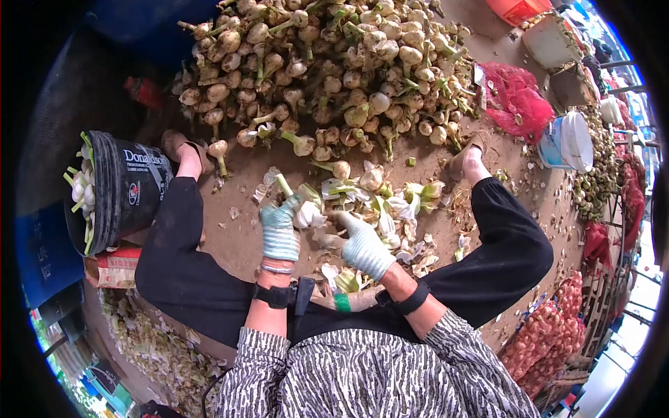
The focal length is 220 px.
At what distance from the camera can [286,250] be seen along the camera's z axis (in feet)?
1.032

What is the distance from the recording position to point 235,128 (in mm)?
560

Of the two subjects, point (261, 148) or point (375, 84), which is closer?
point (375, 84)

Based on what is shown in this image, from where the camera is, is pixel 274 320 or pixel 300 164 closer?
pixel 274 320

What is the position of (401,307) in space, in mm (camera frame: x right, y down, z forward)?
(97, 147, 318)

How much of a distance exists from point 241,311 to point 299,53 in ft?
1.918

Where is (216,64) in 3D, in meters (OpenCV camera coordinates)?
(-0.325, -0.400, 0.376)

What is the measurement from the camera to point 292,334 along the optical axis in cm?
33.4

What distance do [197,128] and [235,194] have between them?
25.5cm

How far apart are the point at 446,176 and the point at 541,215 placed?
621mm

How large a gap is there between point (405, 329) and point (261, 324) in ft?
0.769

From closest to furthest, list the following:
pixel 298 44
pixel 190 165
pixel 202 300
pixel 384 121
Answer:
1. pixel 202 300
2. pixel 298 44
3. pixel 190 165
4. pixel 384 121

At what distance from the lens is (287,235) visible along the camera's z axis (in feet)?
1.038

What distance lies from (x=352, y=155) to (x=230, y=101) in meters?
0.394

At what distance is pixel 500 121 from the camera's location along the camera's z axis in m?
0.579

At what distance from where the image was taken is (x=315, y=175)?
0.583 metres

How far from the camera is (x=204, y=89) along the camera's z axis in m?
0.401

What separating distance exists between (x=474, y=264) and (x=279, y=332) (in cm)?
36.2

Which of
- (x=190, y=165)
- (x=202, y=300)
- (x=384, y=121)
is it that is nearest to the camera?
(x=202, y=300)

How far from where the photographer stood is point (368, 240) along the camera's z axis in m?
0.318

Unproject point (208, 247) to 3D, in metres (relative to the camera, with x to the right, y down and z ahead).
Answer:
(-0.425, 0.095, 0.584)

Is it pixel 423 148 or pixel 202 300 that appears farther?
pixel 423 148

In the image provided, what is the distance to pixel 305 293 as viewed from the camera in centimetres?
34.2
